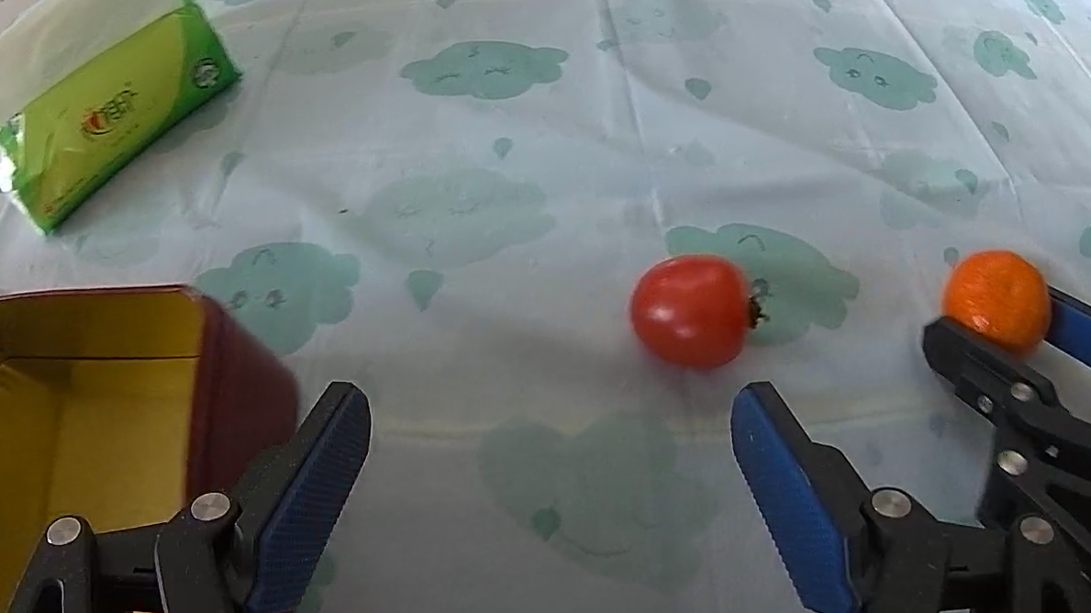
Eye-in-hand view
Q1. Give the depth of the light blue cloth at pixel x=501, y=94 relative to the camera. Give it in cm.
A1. 22.7

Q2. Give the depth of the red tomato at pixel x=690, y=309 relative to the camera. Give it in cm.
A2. 14.3

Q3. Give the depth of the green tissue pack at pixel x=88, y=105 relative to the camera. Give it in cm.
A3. 18.6

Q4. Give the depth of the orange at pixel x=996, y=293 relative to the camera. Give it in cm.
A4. 13.1

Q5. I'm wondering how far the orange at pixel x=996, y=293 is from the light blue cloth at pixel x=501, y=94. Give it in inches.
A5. 7.7

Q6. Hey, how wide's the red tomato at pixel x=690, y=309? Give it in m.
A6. 0.034

